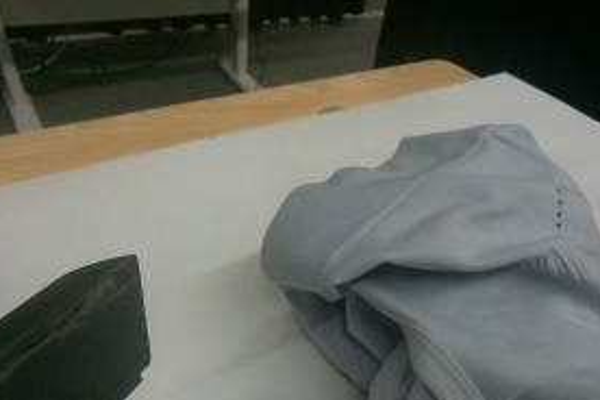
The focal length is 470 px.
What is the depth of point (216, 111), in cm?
45.8
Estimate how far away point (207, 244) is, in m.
0.30
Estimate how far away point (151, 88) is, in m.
1.69
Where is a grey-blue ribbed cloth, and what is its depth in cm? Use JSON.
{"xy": [442, 268], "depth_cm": 18.1}
